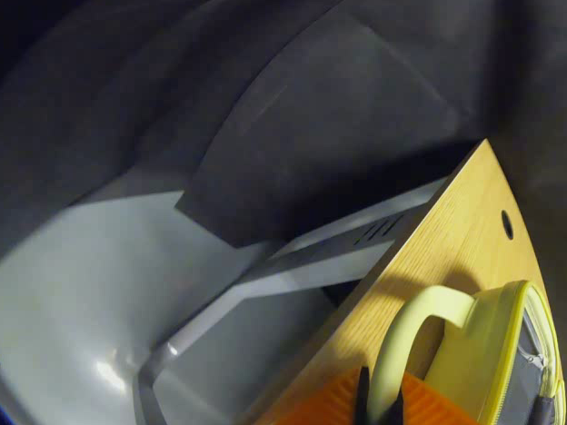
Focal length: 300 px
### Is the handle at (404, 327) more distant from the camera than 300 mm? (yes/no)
no

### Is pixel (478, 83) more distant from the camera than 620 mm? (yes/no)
no

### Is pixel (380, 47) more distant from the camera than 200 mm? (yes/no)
yes

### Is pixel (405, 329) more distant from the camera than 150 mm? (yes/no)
no

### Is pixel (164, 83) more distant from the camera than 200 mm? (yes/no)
yes

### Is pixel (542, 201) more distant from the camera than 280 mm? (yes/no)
yes

